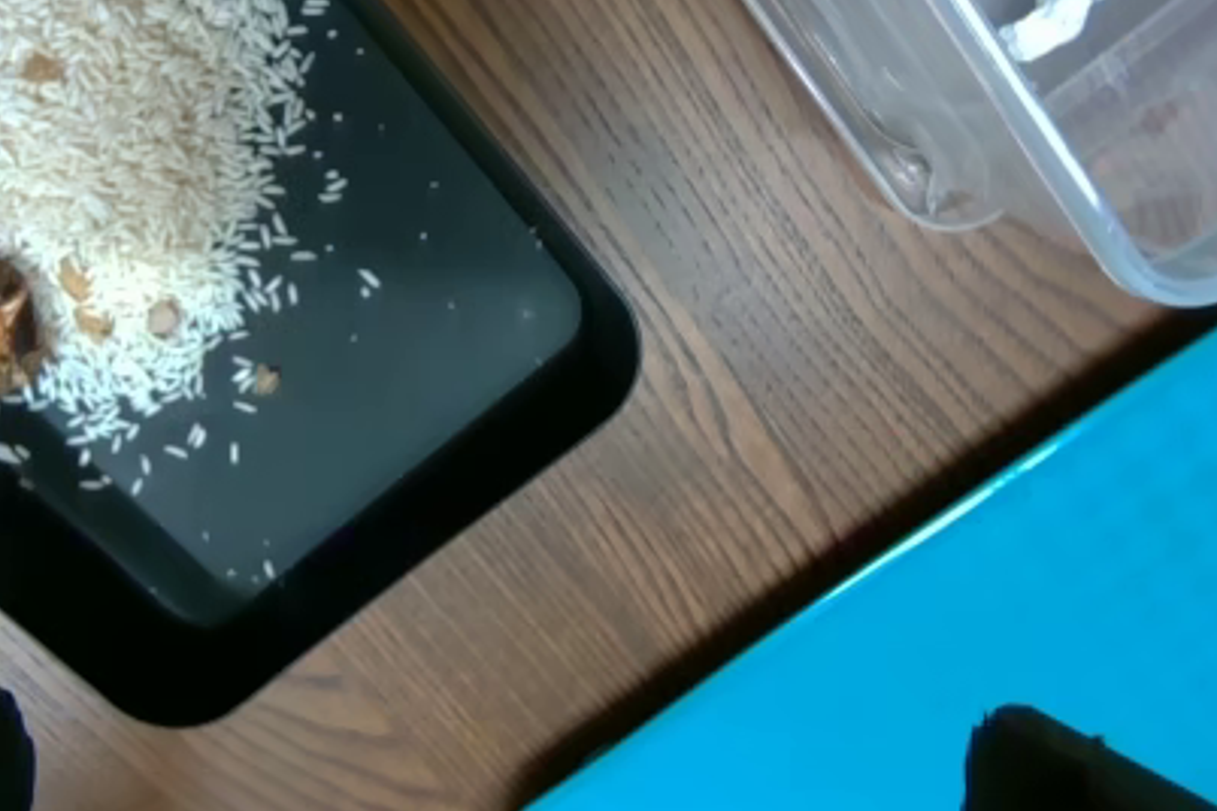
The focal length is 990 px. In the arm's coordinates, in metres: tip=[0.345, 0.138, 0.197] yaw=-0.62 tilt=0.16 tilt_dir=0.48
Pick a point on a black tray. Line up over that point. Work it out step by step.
Black tray: pixel (455, 376)
Spot straight below the gripper: (453, 298)
Error right in the picture ≈ 0.000 m
Error up in the picture ≈ -0.024 m
Picture right, in the arm's axes = (cos(yaw), sin(yaw)) = (cos(-0.62), sin(-0.62)) = (0.814, -0.581)
Picture up, in the arm's axes = (-sin(yaw), cos(yaw)) = (0.581, 0.814)
Move = error right × picture right + error up × picture up = 0.000 × (0.814, -0.581) + (-0.024) × (0.581, 0.814) = (-0.014, -0.020) m
Target = tip + move = (0.345, 0.138) + (-0.014, -0.020) = (0.331, 0.118) m
Length of the move = √((-0.014)² + (-0.020)²) = 0.024 m
Lined up before moving (within 0.02 m)? 0.024 ≥ 0.02, so no
